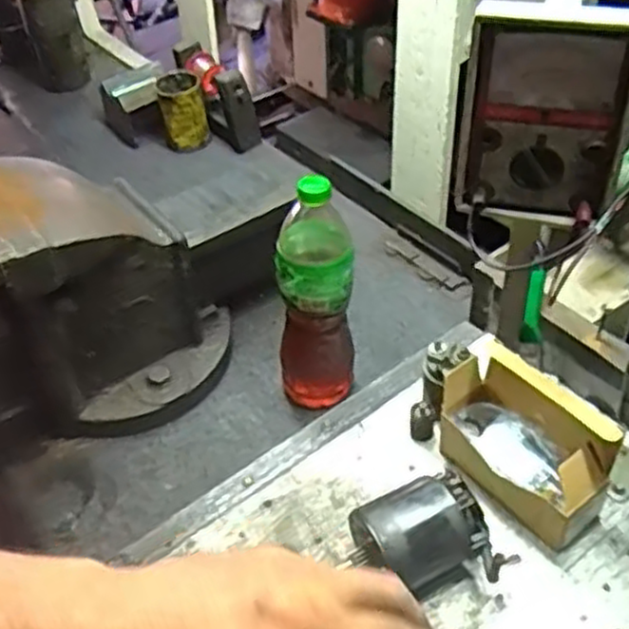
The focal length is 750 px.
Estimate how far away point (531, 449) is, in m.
0.626
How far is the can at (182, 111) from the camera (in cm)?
122.3
